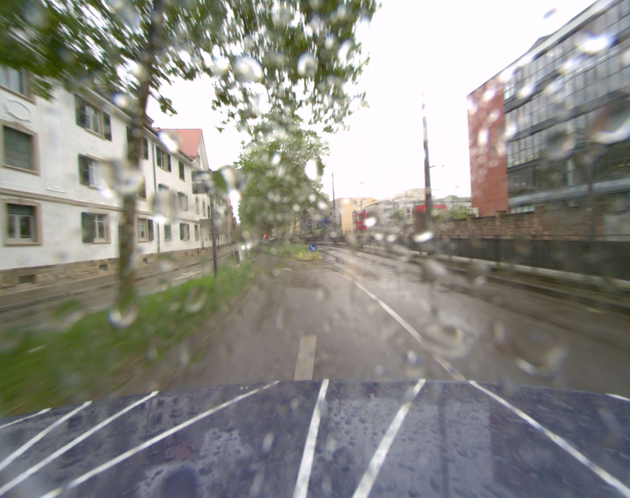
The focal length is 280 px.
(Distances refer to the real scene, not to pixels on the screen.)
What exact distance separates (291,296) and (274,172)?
2155 cm

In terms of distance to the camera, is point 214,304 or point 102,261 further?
point 102,261

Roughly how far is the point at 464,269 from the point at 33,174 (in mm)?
17650

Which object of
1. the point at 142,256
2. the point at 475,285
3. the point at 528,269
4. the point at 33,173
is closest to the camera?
the point at 528,269

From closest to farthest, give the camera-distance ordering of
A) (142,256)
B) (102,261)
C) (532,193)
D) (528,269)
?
(528,269), (102,261), (142,256), (532,193)

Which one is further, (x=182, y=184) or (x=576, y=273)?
(x=182, y=184)

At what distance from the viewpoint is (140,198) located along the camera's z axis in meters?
20.4

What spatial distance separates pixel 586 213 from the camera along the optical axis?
14.5 m

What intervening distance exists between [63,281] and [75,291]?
2567 mm

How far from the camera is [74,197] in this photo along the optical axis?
14.5 meters

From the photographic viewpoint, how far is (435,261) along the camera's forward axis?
489 inches

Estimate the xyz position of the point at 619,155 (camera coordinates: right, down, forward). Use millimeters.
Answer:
(25646, -7854, 22497)

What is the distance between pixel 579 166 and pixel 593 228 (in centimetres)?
1252

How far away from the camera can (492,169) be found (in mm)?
30675

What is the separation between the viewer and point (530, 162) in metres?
26.1

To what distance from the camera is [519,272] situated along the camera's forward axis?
812cm

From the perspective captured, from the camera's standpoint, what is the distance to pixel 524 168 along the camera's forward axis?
26.4m

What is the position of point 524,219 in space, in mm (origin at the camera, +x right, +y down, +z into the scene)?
(14454, -2042, 18851)

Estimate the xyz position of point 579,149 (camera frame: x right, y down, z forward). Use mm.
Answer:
(21357, -8002, 21655)

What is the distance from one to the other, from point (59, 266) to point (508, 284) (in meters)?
17.7

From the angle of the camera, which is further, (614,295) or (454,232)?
(454,232)

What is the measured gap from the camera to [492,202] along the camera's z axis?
1222 inches

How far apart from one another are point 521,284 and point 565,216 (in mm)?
12557
